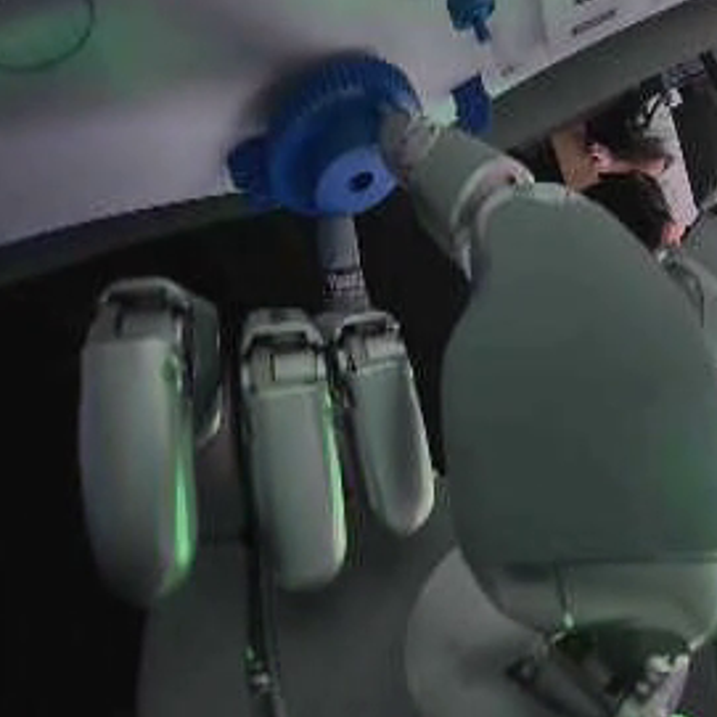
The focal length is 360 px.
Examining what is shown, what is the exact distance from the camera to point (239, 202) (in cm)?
20.4

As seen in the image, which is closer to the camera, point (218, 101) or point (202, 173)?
point (218, 101)

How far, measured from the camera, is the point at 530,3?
0.10 metres

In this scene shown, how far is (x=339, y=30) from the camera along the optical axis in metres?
0.09

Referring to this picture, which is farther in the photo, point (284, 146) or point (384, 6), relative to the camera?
point (284, 146)

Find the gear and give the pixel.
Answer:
(332, 141)

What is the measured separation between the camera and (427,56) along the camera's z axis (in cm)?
12.6

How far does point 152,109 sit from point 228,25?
33 mm

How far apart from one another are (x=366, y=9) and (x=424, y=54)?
5.1 centimetres

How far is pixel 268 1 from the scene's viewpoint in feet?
0.22

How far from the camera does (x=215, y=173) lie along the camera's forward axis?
0.15 metres

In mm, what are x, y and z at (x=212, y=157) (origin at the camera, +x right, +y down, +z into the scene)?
(-62, -62, 132)

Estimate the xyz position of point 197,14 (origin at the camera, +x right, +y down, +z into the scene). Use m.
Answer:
(-0.040, -0.058, 0.062)

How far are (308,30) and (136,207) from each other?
0.10m

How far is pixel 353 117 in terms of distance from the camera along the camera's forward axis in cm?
10.8

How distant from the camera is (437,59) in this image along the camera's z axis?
13.2cm

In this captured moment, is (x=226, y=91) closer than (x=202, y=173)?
Yes

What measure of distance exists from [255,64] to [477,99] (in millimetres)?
132
